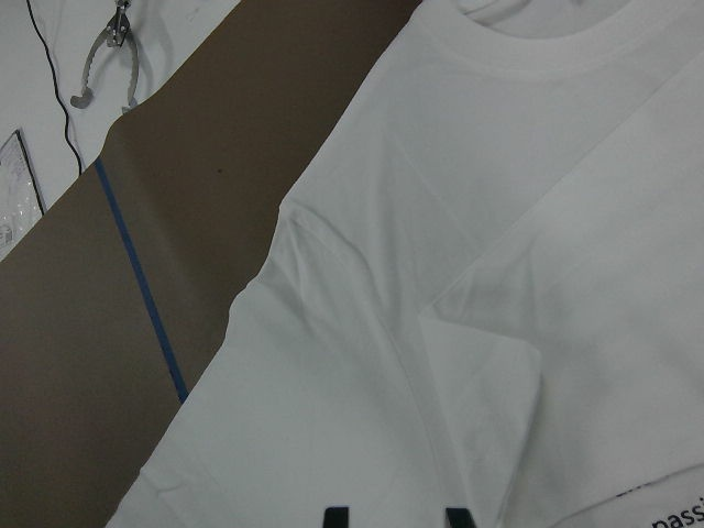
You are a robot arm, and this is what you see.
- Distance of the spot at pixel (317, 117) from the lens (cm)? Just the number.
= 37.9
- What's the spatial distance between the spot at pixel (552, 107) and the spot at pixel (317, 117) (cm)? Just the number.
= 16.6
- Could you estimate how far the spot at pixel (552, 107) is from the camera (cm)? Just the number.
= 29.7
- Can you see whether the spot at pixel (635, 482) or the spot at pixel (284, 172) is farther from the camera?
= spot at pixel (284, 172)
